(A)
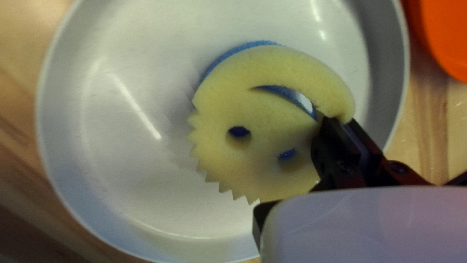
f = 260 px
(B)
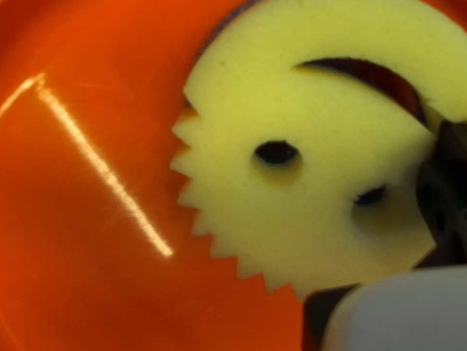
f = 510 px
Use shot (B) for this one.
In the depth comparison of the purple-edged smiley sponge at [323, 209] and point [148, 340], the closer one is the purple-edged smiley sponge at [323, 209].
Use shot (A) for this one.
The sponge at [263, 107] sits 142 millimeters from the camera.
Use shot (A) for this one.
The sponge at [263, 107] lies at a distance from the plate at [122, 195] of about 127 millimeters.
